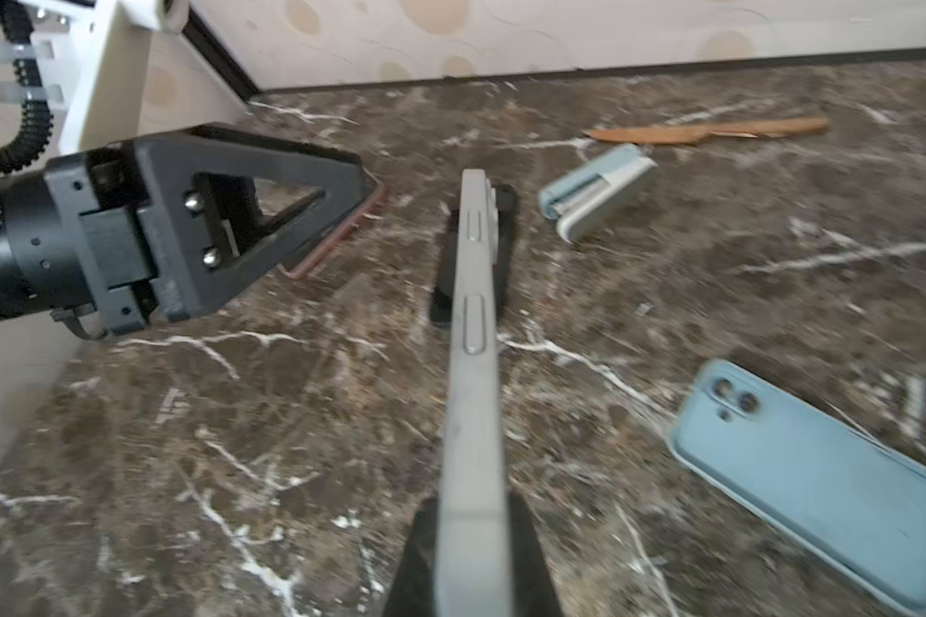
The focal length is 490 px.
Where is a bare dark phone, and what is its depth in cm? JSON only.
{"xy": [436, 298], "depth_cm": 48.0}
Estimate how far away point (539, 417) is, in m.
0.39
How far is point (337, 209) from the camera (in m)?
0.21
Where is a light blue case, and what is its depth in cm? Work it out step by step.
Pixel: (873, 510)
Edge pixels: (796, 540), (855, 431)
Span in the image = √((855 - 796)² + (540 - 431)²) = 124 px
Real span ≈ 7.4 cm
Distance from the camera = focal length × real span / span in the image = 490 × 7.4 / 124 = 29.2 cm
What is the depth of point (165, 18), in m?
0.20
